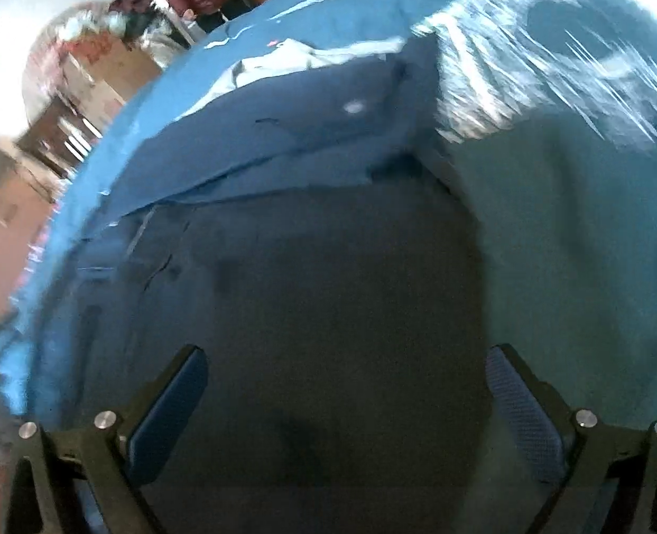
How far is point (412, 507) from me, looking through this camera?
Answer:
I'd say 10.0 cm.
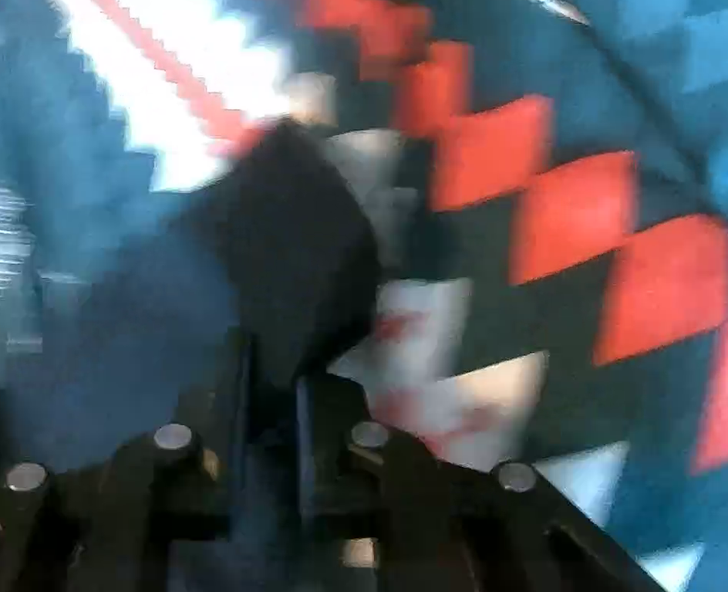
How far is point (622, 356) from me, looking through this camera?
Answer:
I'd say 8.2 cm.
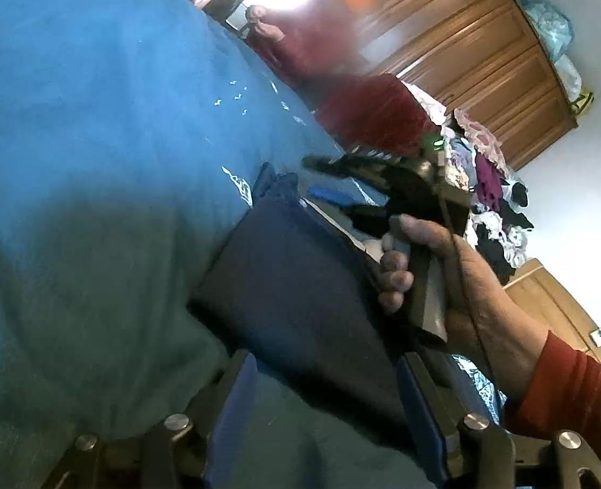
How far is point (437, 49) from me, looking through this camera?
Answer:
I'd say 173.1 cm.
